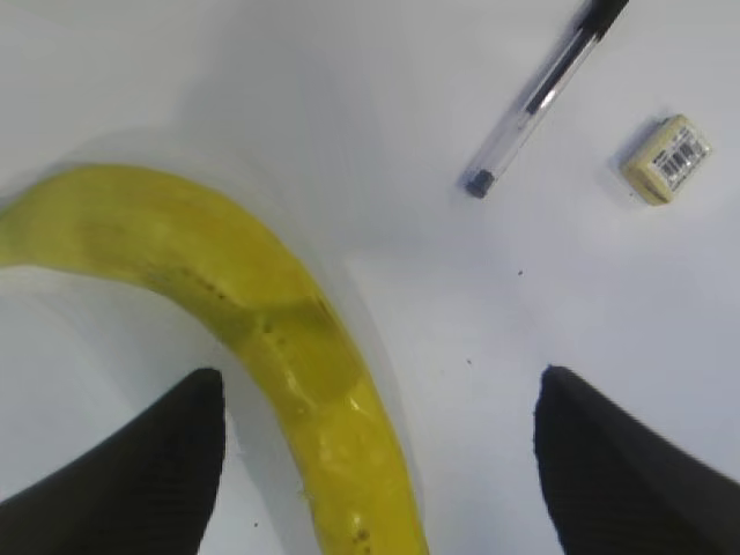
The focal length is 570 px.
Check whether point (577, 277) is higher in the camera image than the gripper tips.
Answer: Yes
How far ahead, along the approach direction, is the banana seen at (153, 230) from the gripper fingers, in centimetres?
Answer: 4.7 centimetres
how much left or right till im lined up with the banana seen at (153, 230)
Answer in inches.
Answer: Left: 2.4 inches
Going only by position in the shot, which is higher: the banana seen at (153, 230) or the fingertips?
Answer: The banana seen at (153, 230)
